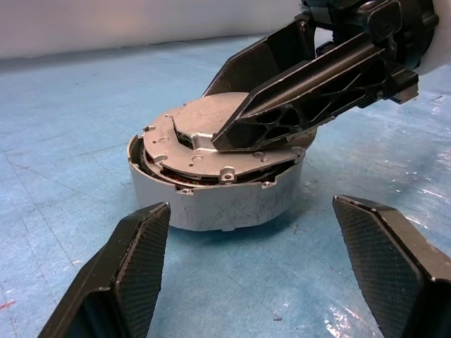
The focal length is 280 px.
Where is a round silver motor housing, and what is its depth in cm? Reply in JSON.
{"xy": [215, 190], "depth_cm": 11.3}
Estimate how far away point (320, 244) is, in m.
0.128
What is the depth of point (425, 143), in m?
0.218
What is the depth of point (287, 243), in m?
0.128
